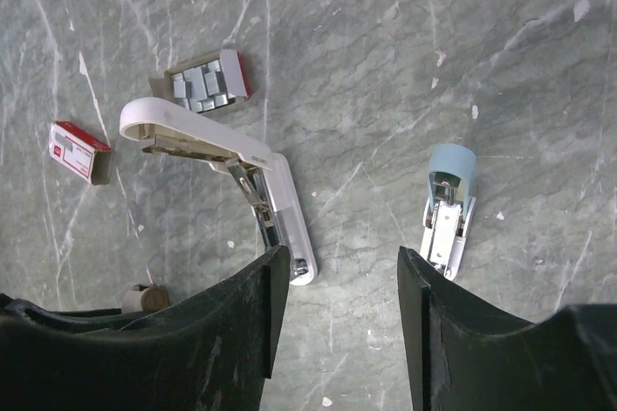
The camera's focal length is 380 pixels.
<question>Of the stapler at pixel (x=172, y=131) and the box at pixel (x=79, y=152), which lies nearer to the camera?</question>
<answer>the stapler</answer>
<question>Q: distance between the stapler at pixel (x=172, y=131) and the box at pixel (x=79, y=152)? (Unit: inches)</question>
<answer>9.2 in</answer>
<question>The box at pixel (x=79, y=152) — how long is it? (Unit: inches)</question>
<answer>2.9 in</answer>
